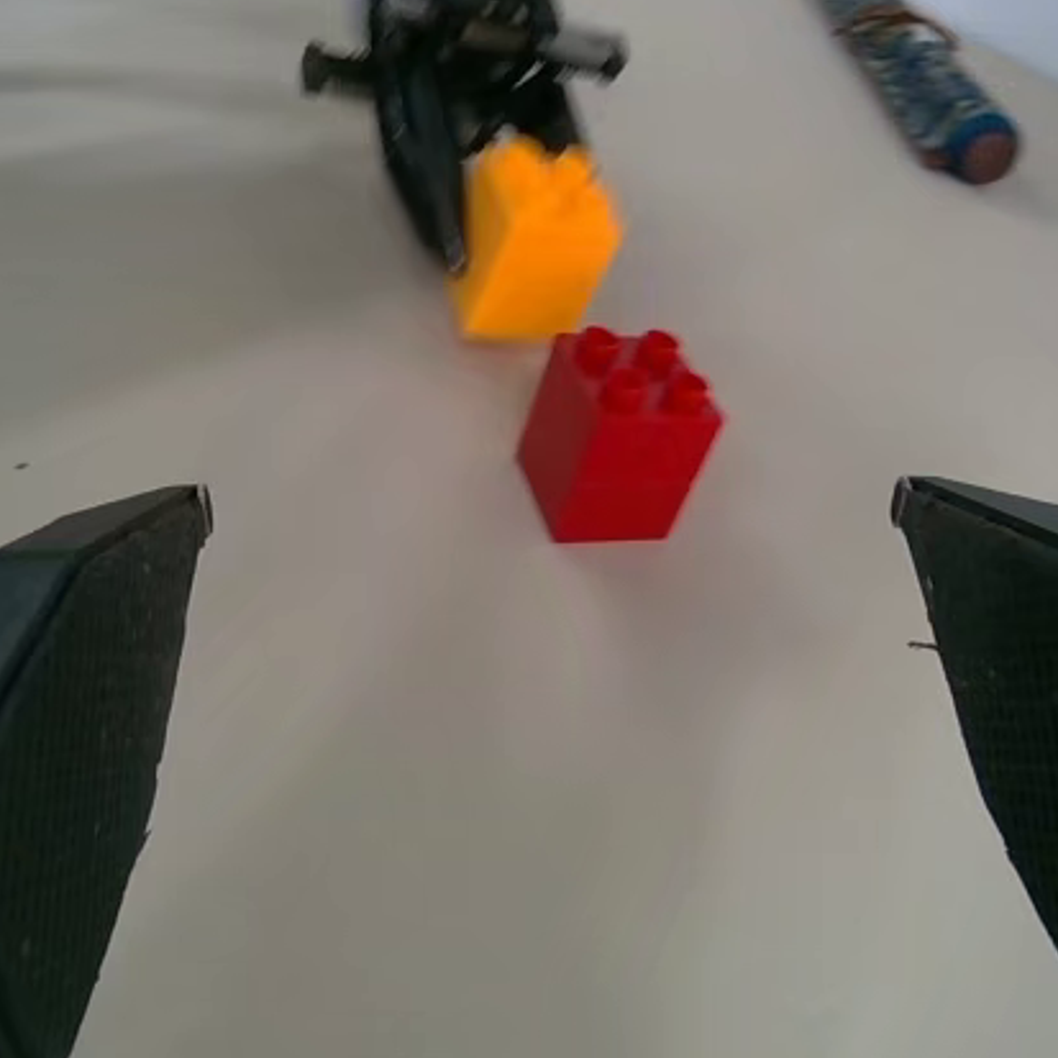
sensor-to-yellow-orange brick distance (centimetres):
26.5
